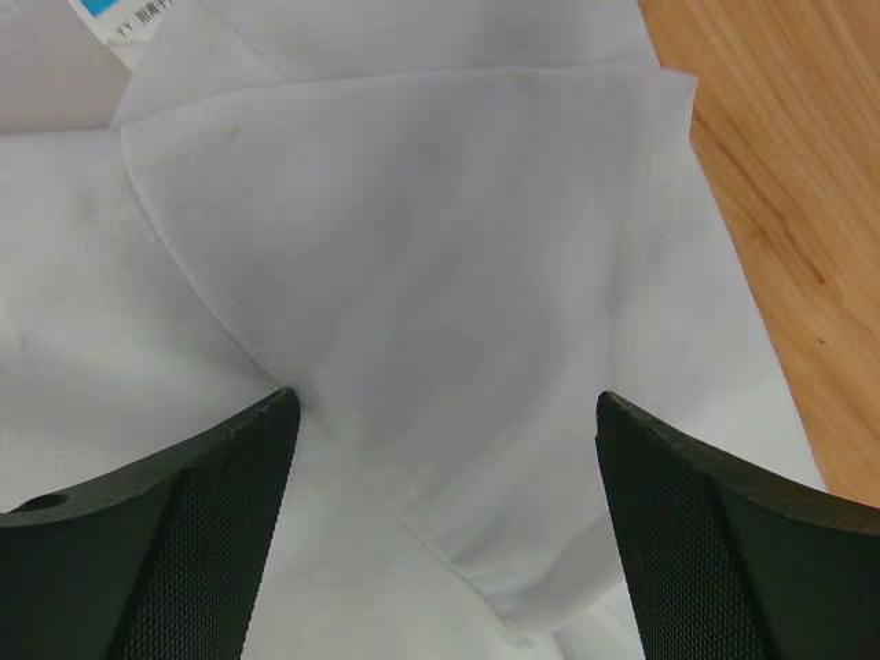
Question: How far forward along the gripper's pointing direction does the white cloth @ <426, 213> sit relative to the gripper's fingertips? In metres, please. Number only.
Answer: 0.040

